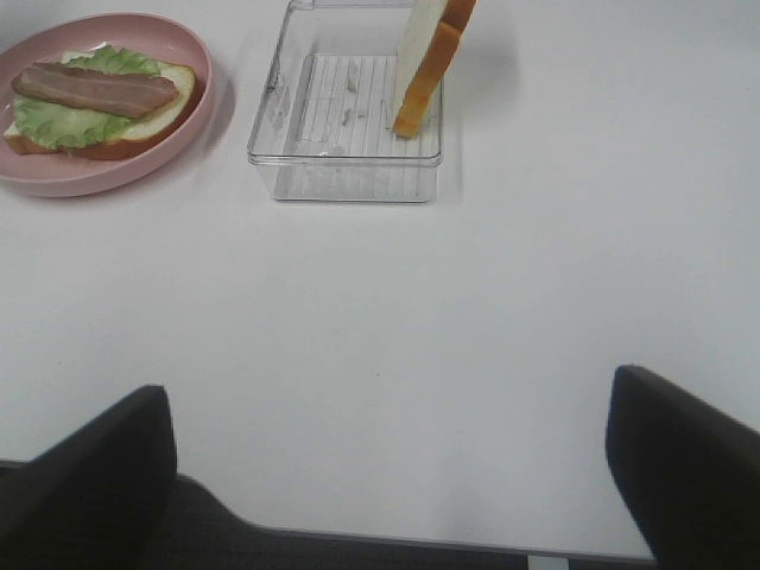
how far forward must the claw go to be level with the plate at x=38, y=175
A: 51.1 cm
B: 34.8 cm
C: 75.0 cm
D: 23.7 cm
B: 34.8 cm
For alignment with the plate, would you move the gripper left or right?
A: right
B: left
B: left
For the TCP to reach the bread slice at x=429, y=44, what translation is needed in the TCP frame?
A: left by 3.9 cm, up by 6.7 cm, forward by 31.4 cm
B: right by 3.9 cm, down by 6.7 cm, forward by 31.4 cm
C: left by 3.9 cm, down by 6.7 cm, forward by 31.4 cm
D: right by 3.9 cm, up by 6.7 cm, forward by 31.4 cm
D: right by 3.9 cm, up by 6.7 cm, forward by 31.4 cm
